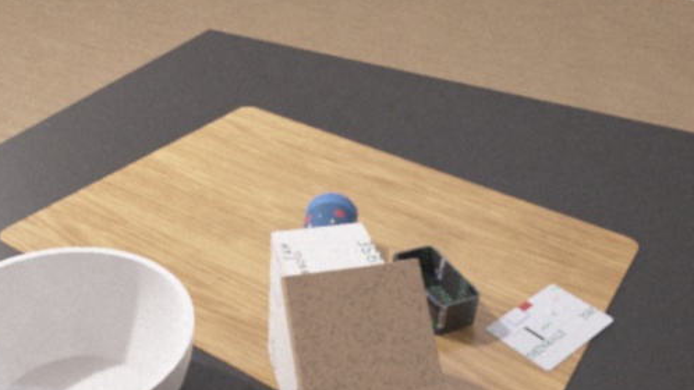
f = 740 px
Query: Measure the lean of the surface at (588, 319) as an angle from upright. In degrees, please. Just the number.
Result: 90
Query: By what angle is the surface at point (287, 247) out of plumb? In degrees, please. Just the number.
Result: 89
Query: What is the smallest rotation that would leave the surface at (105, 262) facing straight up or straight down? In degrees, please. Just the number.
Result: 86
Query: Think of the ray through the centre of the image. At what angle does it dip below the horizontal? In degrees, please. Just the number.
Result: 31
